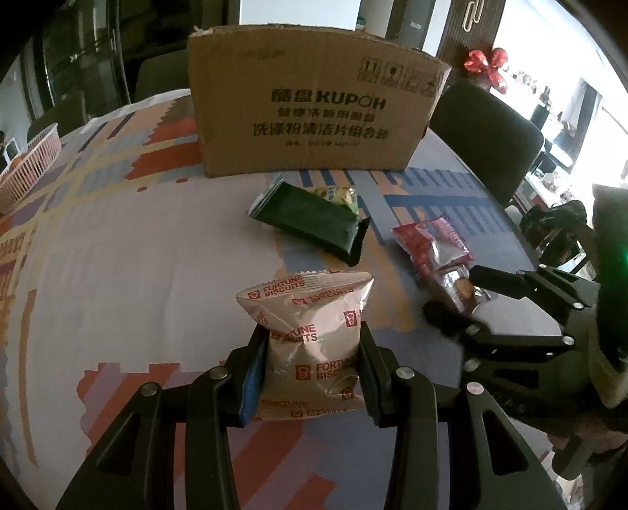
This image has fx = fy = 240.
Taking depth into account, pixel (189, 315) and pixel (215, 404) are 10.4 cm apart.
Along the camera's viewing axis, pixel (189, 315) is 14.9 cm out.
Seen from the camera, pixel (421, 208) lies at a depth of 23.4 cm.
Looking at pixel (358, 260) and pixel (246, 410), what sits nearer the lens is pixel (246, 410).
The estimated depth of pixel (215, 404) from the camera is 6.1 cm.
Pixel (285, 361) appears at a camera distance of 8.8 cm.
